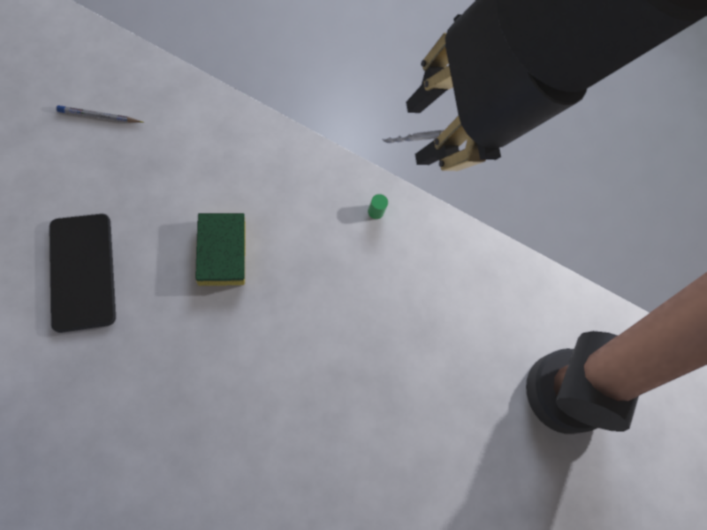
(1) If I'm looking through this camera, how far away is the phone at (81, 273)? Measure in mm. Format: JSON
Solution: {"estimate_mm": 662}
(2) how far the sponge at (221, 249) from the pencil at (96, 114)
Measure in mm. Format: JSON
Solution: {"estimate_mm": 258}
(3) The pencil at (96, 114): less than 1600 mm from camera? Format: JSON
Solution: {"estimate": true}
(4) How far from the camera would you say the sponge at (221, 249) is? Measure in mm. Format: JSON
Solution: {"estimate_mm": 679}
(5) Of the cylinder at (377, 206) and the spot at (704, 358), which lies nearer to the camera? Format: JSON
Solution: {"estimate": "spot at (704, 358)"}
